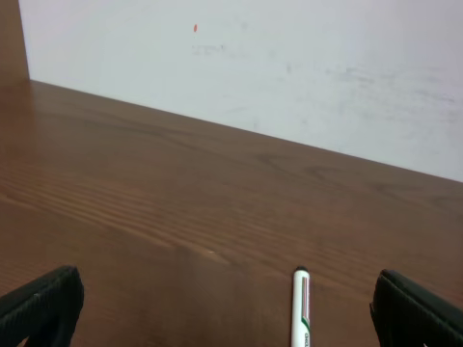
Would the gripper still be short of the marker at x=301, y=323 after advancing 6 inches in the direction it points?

No

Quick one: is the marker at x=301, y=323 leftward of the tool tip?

No

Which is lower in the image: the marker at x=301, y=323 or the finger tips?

The marker at x=301, y=323

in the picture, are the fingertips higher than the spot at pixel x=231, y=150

No

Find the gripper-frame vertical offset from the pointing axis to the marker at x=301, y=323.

Down by 6.1 inches

